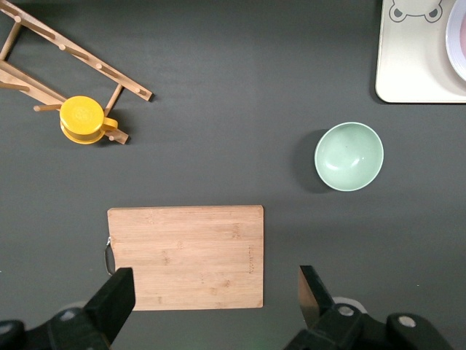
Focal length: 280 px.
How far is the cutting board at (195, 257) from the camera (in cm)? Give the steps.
True size ≈ 32.4 cm
Edges: (114, 259), (263, 256)
Size in the image = sqrt((263 - 114)^2 + (259 - 256)^2) = 149 px
Distance = focal length * true size / size in the image = 280 * 32.4 / 149 = 60.9 cm
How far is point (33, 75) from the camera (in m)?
0.552
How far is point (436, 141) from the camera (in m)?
0.596
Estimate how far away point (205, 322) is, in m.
0.658
